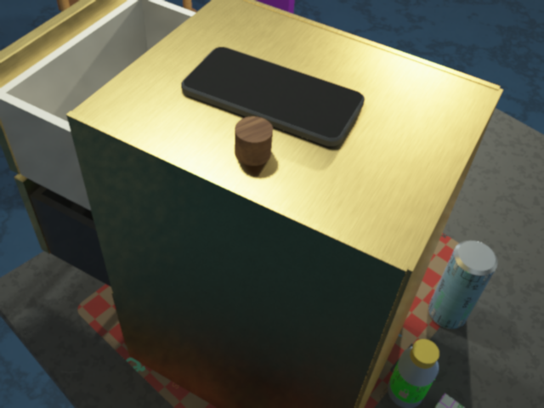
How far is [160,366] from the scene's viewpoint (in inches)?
28.90

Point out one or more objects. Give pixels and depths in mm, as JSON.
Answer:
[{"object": "can", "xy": [462, 284], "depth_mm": 740}, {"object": "bottle", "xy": [414, 374], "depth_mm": 686}]

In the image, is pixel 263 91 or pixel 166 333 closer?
pixel 263 91

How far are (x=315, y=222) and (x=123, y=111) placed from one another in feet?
0.594

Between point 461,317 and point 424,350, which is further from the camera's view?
point 461,317

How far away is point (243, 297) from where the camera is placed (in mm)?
517

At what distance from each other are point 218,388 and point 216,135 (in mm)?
345

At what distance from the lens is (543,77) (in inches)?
103.53

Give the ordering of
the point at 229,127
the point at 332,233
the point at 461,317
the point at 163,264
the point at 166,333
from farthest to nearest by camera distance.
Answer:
the point at 461,317 → the point at 166,333 → the point at 163,264 → the point at 229,127 → the point at 332,233

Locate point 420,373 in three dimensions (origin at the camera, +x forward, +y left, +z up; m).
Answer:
(0.683, -0.168, -0.192)

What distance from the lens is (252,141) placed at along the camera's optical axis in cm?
42.6

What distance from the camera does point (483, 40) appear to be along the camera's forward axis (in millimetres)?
2799

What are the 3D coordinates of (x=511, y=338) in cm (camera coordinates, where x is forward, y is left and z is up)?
(81.3, -32.2, -18.1)

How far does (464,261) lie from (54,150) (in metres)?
0.479

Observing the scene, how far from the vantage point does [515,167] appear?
1.035 m

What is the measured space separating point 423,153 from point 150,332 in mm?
378

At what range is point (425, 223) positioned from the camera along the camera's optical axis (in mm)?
416

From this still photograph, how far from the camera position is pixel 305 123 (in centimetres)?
46.5
